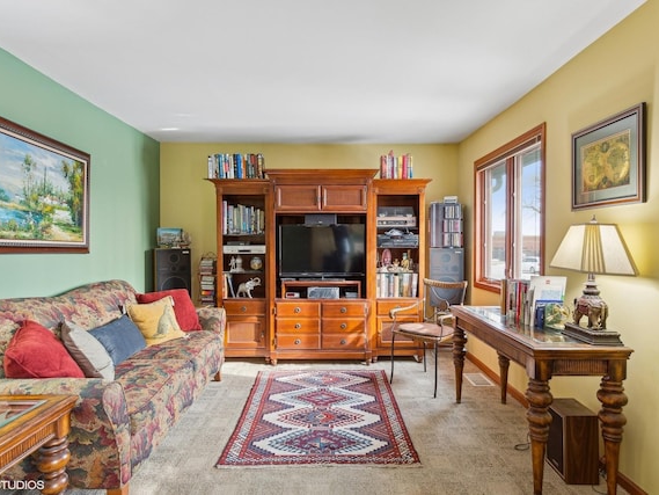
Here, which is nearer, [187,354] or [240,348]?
[187,354]

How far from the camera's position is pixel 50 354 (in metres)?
1.98

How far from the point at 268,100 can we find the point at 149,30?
1203 millimetres

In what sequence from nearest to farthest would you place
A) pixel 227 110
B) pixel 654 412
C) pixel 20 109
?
1. pixel 654 412
2. pixel 20 109
3. pixel 227 110

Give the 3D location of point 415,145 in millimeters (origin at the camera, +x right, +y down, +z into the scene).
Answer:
(1049, -1251, 4838)

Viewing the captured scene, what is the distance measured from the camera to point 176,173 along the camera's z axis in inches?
185

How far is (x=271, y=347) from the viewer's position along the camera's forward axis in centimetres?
415

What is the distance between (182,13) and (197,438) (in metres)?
2.58

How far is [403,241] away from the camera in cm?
441

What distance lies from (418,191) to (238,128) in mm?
2060

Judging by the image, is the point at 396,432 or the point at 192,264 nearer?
the point at 396,432

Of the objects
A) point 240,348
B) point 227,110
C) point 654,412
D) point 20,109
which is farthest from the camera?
point 240,348

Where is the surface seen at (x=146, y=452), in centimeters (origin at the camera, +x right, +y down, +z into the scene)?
(-97, 109, 205)

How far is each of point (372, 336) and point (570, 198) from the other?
2344 millimetres

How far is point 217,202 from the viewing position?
13.7 ft

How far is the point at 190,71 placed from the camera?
2770 millimetres

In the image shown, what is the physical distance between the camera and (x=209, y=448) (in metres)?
2.47

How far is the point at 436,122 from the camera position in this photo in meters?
3.97

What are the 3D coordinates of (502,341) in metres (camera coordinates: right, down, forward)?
(1.00, 0.55, 2.31)

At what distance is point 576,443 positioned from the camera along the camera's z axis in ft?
7.06

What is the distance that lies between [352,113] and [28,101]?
2531 mm

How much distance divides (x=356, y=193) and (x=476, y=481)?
9.15 feet
